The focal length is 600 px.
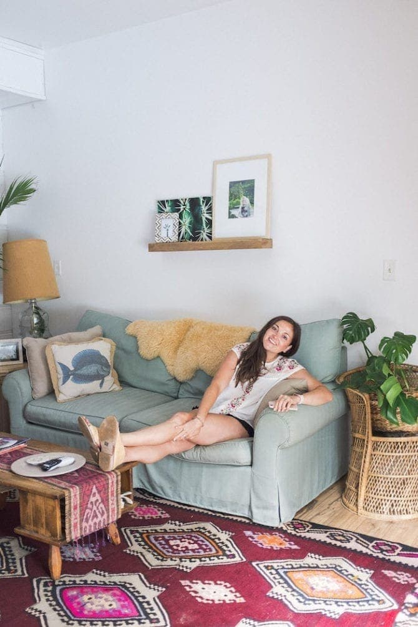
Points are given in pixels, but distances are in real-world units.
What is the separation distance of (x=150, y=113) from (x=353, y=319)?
2.08 meters

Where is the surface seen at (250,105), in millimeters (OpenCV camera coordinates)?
(253, -1271, 3686)

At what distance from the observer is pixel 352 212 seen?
3363mm

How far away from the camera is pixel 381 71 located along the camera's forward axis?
321cm

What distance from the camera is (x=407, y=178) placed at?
3.18 metres

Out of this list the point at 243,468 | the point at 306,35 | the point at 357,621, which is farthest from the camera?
the point at 306,35

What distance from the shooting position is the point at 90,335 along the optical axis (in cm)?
393

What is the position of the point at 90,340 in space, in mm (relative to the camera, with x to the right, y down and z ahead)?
(-758, 171, 3855)

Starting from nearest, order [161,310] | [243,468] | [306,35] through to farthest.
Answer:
[243,468]
[306,35]
[161,310]

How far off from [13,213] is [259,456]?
326 cm

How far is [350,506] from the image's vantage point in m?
3.04

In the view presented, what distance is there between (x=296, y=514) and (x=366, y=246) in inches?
58.0

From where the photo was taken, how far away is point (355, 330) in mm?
3102

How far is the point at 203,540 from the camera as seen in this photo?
2.67 meters

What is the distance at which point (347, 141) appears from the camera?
3.35m

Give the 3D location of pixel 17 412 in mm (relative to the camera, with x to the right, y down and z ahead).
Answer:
(-1156, 599, 3652)

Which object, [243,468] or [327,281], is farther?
[327,281]

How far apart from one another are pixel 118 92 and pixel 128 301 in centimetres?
149

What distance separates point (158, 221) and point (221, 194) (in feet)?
1.67

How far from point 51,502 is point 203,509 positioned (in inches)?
36.6

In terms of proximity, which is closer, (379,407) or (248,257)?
(379,407)

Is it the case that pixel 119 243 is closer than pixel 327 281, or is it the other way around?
pixel 327 281

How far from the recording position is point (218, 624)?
6.77 feet
